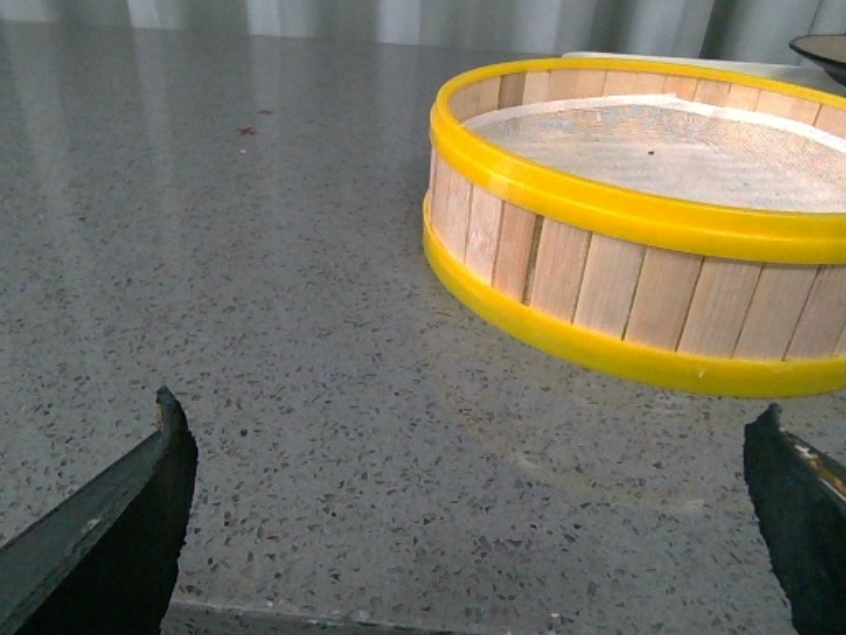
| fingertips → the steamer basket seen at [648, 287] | 0.132 metres |
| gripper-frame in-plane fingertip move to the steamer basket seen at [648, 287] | right: 0.070 metres / down: 0.031 metres |
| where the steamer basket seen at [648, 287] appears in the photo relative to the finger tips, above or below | above |
